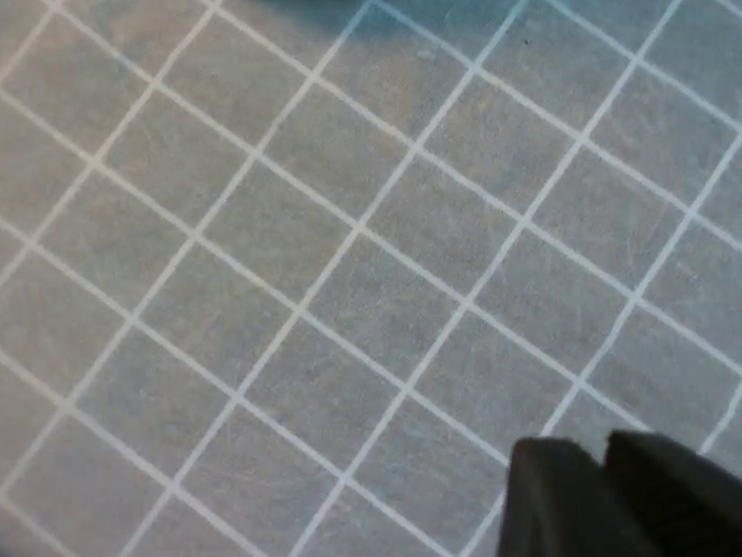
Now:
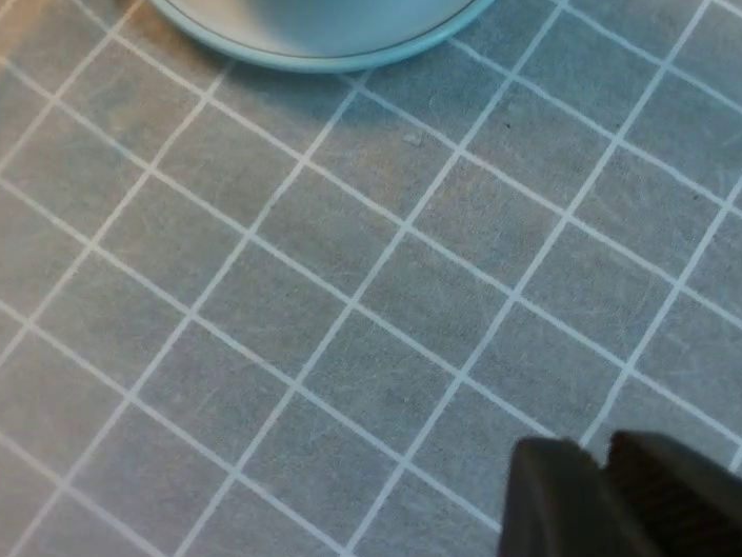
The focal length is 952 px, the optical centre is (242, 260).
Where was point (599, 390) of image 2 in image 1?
[605, 319]
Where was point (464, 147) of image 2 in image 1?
[479, 65]
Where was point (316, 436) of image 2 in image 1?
[319, 360]
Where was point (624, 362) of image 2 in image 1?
[631, 291]
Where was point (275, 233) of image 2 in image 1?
[282, 152]
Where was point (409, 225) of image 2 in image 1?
[420, 147]
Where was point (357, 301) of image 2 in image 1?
[363, 225]
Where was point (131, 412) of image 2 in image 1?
[133, 334]
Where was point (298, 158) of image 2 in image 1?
[307, 74]
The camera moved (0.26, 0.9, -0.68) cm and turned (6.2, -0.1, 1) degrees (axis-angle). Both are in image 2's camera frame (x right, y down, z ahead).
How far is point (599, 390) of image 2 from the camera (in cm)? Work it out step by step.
In image 1: (605, 319)
Lens distortion: small
Corrected for the turn = (605, 319) rotated by (-6.2, 0.1, -1) degrees = (613, 417)
Shift in y = 417 - 390 = 27 px
Pixels from centre = 417 - 260 = 157 px
Depth = (focal length * move down - pixels from centre * move ahead) / shift = (952 * 0.9 - 157 * (-0.68)) / 27 = (856.8 - (-106.76)) / 27 = 963.56 / 27 = 35.7 cm
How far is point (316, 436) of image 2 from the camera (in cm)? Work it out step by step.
In image 1: (319, 360)
Lens distortion: small
Corrected for the turn = (319, 360) rotated by (-6.2, 0.1, -1) degrees = (325, 464)
Shift in y = 464 - 436 = 28 px
Pixels from centre = 464 - 260 = 204 px
Depth = (focal length * move down - pixels from centre * move ahead) / shift = (952 * 0.9 - 204 * (-0.68)) / 28 = (856.8 - (-138.72)) / 28 = 995.52 / 28 = 35.6 cm
